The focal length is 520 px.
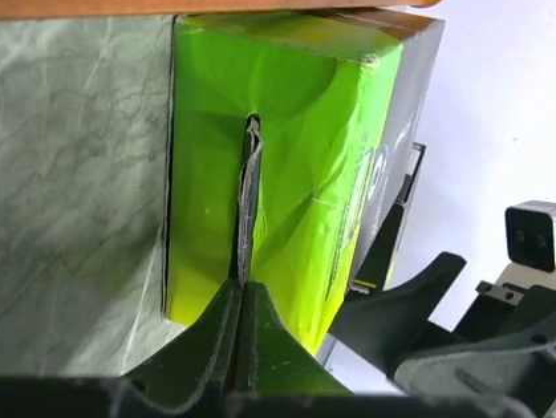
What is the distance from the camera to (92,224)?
0.415ft

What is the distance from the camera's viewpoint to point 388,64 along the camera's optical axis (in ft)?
0.449

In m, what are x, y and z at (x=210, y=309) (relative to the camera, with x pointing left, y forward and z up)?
(0.015, 0.115, -0.023)

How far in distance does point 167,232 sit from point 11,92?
7.9 centimetres

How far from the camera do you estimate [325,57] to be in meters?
0.119

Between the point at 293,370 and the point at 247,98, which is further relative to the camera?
the point at 247,98

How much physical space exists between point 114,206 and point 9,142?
0.040 metres

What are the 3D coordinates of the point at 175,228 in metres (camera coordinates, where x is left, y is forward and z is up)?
(0.031, 0.155, -0.006)

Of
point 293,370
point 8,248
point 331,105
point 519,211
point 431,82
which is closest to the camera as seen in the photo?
point 293,370

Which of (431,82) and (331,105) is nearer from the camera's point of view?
(331,105)

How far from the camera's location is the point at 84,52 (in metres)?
0.108

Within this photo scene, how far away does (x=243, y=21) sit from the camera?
0.458ft

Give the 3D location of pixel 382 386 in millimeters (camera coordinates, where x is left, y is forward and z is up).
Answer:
(-153, 751, -260)

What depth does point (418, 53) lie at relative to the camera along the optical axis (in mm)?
198

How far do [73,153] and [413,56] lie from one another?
12.6 cm

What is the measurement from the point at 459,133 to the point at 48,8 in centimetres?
56.5

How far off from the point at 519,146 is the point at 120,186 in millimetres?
527

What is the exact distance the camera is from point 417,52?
0.194 meters

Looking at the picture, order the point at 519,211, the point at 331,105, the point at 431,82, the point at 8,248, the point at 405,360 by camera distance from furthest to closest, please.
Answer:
the point at 431,82, the point at 519,211, the point at 405,360, the point at 331,105, the point at 8,248

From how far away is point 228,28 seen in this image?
12.9 centimetres

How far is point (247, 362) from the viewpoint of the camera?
0.085 meters

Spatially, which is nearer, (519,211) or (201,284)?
(201,284)

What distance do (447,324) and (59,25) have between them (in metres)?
0.658
